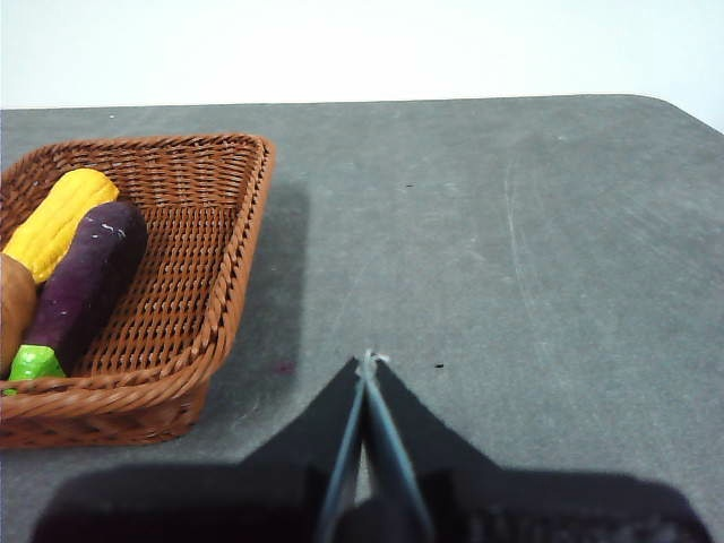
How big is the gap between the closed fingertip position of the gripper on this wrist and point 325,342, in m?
0.182

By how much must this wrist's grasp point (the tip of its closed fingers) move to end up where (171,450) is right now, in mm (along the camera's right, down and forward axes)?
(-97, 62, 116)

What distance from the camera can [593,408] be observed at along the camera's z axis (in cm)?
26.9

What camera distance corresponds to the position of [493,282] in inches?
14.24

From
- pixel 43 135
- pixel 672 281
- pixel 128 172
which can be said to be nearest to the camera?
pixel 672 281

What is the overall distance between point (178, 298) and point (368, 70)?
1.571 feet

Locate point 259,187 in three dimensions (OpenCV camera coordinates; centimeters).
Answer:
(-7.8, -5.8, 35.6)

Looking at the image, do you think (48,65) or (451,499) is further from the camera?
(48,65)

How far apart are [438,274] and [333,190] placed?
0.539 feet

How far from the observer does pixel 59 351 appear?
25.7 cm

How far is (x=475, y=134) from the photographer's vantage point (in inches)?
23.79

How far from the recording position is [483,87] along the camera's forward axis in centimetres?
71.3

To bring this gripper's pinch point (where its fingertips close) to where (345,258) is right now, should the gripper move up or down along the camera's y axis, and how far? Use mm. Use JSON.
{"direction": "up", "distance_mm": 35}

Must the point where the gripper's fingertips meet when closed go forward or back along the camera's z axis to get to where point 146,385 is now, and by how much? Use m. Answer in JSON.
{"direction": "forward", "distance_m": 0.070}

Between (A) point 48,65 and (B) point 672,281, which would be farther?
(A) point 48,65

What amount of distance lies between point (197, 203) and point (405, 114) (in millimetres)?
338

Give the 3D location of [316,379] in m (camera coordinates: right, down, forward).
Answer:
(-0.031, 0.062, 0.287)

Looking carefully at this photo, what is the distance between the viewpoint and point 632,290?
0.352 meters

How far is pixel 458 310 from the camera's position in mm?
337

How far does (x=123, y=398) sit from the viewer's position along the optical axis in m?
0.198

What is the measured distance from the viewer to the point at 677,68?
69.9 centimetres

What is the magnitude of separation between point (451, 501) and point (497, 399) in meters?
0.230

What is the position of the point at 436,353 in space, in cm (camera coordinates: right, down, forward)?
(3.9, 5.0, 30.3)

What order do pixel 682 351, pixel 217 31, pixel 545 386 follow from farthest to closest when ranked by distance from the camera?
pixel 217 31, pixel 682 351, pixel 545 386

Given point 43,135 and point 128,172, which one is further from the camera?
point 43,135

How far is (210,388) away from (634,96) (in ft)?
2.317

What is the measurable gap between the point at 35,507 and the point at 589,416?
0.873 feet
